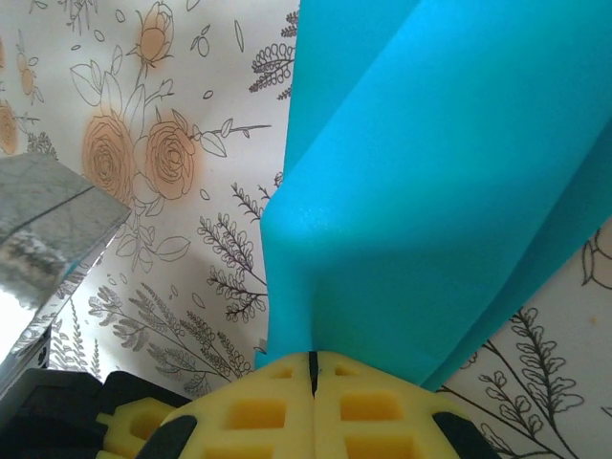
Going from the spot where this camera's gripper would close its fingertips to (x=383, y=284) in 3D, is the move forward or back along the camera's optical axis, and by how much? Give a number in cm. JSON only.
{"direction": "back", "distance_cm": 1.8}

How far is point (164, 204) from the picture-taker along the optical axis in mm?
130

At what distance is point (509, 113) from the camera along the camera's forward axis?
0.059 metres

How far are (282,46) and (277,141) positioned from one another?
0.90 inches

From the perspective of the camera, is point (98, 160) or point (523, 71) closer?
point (523, 71)

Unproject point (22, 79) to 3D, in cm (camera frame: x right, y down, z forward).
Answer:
(-14.1, -7.4, 18.2)

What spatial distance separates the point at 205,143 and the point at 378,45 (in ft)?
0.203

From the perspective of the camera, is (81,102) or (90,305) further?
(90,305)

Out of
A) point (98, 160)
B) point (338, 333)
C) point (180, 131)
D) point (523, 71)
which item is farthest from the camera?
point (98, 160)

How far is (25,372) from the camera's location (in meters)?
0.103

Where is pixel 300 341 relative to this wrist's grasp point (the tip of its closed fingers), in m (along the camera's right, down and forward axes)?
(-0.003, -0.007, 0.000)

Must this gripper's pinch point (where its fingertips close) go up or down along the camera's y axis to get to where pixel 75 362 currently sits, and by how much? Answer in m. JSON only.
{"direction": "down", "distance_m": 0.037}

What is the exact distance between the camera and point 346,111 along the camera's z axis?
7.4cm

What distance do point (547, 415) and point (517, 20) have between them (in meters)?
0.070

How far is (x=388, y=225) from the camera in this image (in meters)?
0.072

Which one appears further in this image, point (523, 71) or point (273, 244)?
point (273, 244)

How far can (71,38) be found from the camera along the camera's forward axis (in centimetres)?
15.0

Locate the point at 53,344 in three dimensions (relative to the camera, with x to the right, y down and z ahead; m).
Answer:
(-0.149, 0.067, 0.215)

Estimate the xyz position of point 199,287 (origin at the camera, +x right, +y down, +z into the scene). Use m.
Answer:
(-0.037, 0.020, 0.126)

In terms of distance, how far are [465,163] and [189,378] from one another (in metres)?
0.123

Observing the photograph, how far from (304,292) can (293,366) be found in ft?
0.054

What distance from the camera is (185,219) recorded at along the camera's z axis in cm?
12.5

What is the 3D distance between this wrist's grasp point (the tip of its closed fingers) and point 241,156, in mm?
61

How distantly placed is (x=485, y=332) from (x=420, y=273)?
0.018m

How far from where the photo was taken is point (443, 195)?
0.216ft

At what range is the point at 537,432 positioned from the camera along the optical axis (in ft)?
0.237

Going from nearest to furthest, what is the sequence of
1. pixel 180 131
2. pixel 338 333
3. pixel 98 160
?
1. pixel 338 333
2. pixel 180 131
3. pixel 98 160
